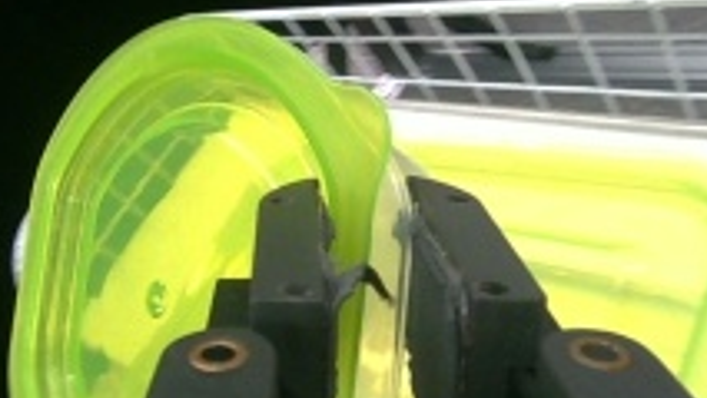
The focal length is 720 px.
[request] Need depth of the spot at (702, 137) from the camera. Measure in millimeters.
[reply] I'd say 225 mm.
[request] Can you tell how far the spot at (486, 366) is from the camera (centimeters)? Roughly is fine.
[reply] Roughly 8 cm from the viewpoint.
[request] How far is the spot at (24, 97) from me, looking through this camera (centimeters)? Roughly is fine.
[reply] Depth: 118 cm.
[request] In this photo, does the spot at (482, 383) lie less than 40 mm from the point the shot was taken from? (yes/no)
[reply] no
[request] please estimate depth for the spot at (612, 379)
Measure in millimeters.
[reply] 69 mm from the camera.
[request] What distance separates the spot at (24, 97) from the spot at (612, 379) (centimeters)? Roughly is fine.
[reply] Just about 127 cm.
